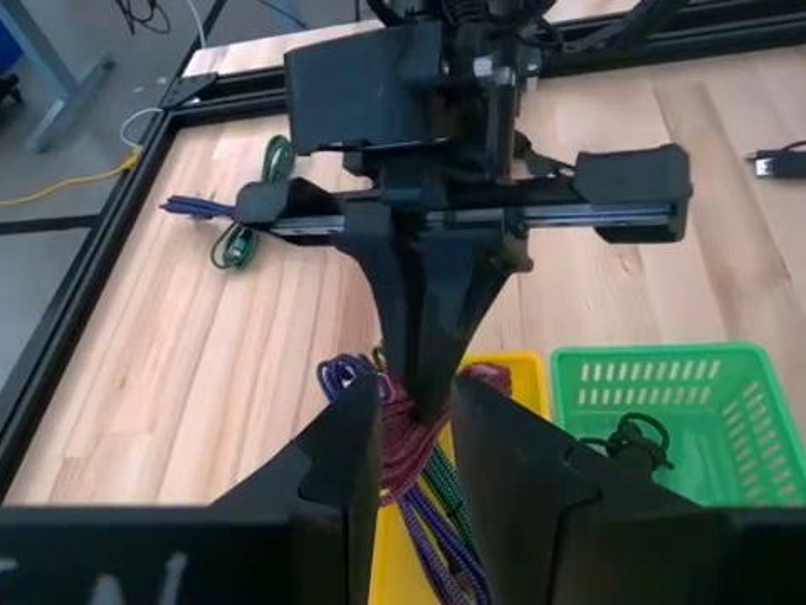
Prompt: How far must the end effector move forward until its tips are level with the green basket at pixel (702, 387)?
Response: Roughly 0.189m.

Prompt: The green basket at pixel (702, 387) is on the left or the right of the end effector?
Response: Right.

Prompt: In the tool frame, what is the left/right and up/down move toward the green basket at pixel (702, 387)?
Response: Right by 0.187m, down by 0.098m.

